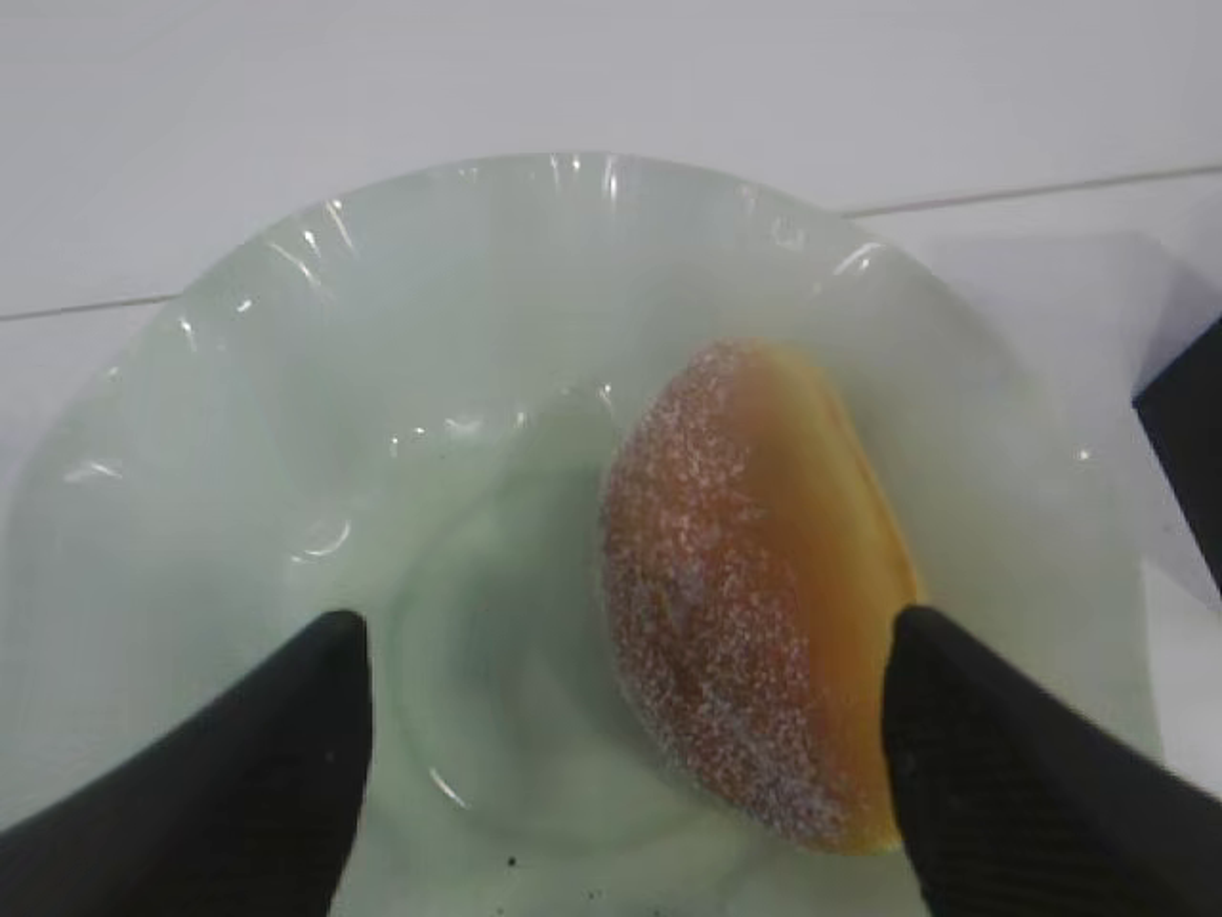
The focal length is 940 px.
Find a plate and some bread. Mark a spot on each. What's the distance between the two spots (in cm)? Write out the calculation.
Plate: pixel (231, 497), depth ≈ 20.9 cm
Bread: pixel (755, 583), depth ≈ 17.0 cm
Gap in the image plane ≈ 11.1 cm
Depth gap = 20.9 - 17.0 = 3.9 cm
Distance = sqrt(gap in the image plane^2 + depth gap^2) = sqrt(11.1^2 + 3.9^2) = 11.8 cm
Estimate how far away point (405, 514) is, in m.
0.23
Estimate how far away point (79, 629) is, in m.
0.18
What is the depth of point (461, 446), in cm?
23.9
